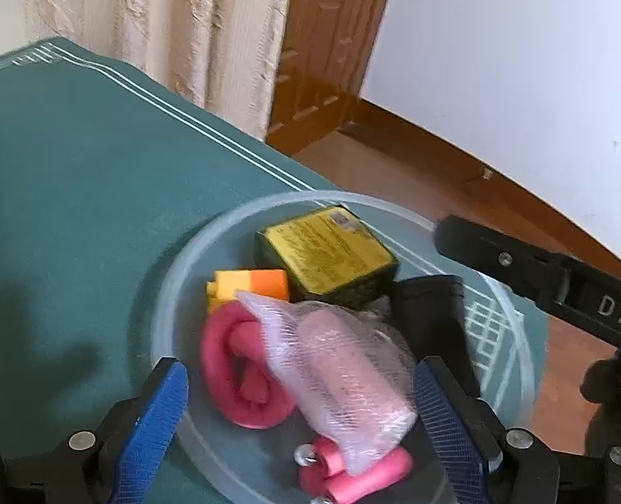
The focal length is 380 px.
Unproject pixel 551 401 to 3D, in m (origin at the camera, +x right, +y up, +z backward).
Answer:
(0.844, -0.514, -1.071)

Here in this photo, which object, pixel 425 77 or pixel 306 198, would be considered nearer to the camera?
pixel 306 198

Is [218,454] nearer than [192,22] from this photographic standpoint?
Yes

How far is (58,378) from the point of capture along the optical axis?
170 mm

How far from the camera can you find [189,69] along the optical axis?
640 mm

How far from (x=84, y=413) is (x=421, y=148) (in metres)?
1.888

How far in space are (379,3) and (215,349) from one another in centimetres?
172.4

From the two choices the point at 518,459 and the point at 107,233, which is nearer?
the point at 518,459

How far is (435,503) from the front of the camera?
0.531 ft

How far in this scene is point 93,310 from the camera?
204 millimetres

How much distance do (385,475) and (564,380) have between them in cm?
139.1

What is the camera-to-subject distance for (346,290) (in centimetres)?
21.6

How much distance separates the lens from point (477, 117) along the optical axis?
62.28 inches

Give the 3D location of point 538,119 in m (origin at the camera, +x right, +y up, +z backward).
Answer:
(1.021, 0.596, -1.419)

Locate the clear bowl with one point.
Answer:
(177, 272)

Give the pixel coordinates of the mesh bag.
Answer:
[338,371]

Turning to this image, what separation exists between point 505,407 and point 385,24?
178.0 cm

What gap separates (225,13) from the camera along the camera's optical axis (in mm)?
597

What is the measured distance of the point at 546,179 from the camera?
154.7cm
